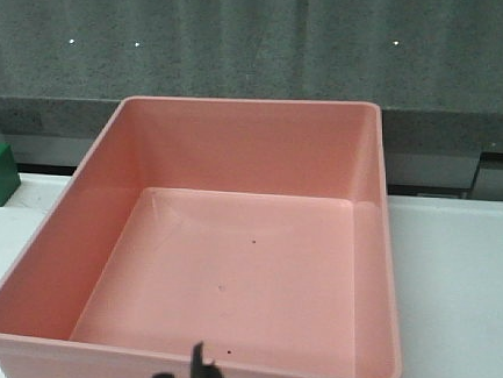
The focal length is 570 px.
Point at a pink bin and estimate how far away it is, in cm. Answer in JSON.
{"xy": [221, 222], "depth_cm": 56.0}
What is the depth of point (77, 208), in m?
0.456
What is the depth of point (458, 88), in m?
0.543
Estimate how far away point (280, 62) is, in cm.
62.7
